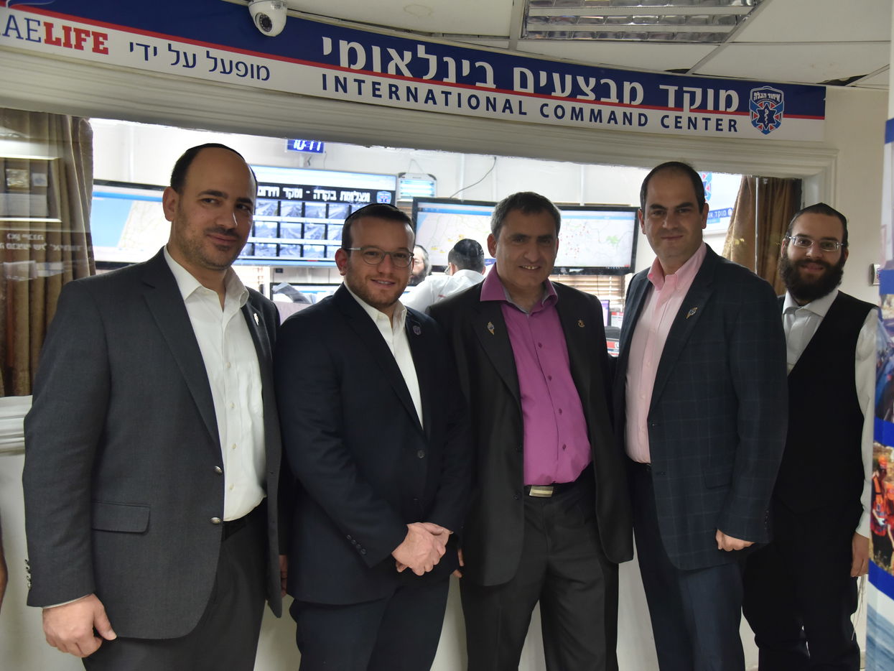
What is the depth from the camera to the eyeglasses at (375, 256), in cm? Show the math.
Edges: (345, 250), (414, 258)
Real size across the view ≈ 16.3 cm
Size in the image = sqrt((414 - 345)^2 + (258 - 250)^2) = 69 px
Focal length ≈ 840 px
Distance = focal length * real size / size in the image = 840 * 16.3 / 69 = 198.4 cm
